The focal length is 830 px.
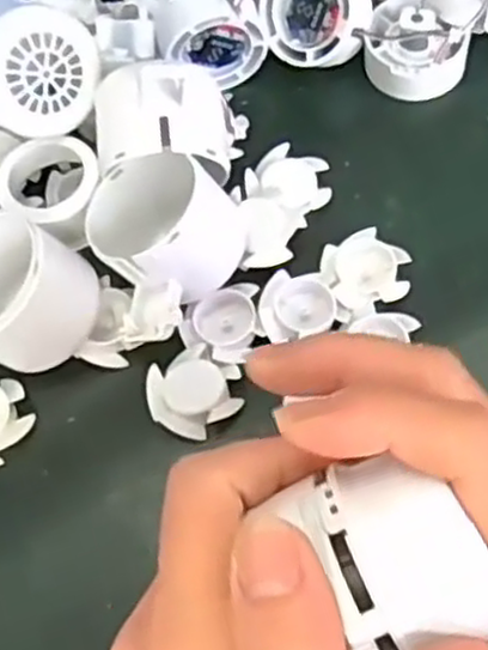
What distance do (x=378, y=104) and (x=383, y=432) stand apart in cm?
30.9

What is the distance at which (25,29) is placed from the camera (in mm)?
369

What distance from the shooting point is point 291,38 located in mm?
432

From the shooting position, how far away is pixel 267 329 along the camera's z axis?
374mm

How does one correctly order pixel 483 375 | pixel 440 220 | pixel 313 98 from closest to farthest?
pixel 483 375
pixel 440 220
pixel 313 98

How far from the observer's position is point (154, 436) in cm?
37.0

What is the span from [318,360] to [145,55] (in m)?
0.274

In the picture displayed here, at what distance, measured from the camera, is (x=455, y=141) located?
0.423 m

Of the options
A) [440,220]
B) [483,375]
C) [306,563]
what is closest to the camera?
[306,563]

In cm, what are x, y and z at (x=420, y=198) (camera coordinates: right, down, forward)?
(8.8, -6.4, 41.0)

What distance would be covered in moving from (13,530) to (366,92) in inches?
11.07

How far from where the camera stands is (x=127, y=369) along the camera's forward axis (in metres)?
0.388

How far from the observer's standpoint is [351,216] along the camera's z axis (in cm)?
40.7

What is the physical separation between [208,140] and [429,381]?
0.674 feet

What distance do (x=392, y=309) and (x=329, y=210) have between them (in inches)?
2.53

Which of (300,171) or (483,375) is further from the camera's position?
(300,171)

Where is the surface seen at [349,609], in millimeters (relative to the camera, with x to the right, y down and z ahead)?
(22, 60, 175)

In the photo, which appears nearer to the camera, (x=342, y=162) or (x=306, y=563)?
(x=306, y=563)

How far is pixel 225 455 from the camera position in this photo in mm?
200

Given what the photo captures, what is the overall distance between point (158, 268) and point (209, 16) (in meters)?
0.134

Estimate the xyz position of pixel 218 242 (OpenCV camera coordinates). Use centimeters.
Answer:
(-1.1, -3.8, 38.3)

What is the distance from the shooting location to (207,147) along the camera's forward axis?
371mm

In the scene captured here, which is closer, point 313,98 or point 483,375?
point 483,375
